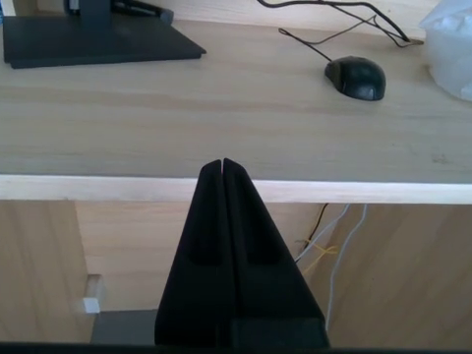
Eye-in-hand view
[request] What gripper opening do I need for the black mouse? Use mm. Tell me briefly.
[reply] 69 mm, roughly.
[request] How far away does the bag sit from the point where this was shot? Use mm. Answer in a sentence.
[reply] The bag sits about 369 mm away.
